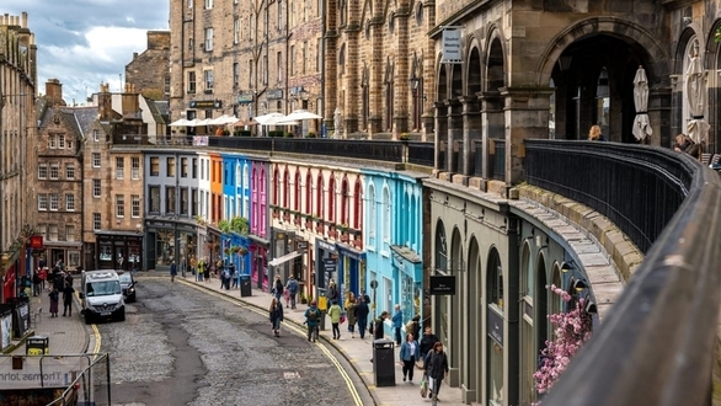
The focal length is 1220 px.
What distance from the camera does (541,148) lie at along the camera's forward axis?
19.5m

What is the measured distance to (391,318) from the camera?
37.9m

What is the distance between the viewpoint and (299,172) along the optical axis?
5503cm

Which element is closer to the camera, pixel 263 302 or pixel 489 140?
pixel 489 140

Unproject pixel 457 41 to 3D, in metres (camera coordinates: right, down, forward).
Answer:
(2.12, -3.56, 26.85)

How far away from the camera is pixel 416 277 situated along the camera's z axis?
113 feet

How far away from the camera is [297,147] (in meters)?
55.1

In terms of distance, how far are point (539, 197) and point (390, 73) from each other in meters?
33.4

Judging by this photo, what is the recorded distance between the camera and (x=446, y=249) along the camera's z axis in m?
30.8

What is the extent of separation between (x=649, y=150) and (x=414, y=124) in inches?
1465

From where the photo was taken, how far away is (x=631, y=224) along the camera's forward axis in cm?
1183

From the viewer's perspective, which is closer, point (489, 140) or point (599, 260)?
point (599, 260)

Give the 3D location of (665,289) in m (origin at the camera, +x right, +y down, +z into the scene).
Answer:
(0.40, 0.11, 1.60)

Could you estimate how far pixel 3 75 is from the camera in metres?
50.2

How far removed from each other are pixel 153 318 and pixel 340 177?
9.55 metres

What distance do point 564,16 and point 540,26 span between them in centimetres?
43

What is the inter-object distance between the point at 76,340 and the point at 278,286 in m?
10.6

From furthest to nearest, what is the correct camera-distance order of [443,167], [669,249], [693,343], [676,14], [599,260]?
[443,167] → [676,14] → [599,260] → [669,249] → [693,343]

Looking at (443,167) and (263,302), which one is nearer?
(443,167)

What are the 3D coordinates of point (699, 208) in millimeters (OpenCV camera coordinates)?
(932, 15, 3355)

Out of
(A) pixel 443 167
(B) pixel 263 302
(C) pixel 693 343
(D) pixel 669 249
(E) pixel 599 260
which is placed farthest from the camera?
(B) pixel 263 302

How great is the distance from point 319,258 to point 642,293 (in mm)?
49096

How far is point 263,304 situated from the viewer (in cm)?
5268
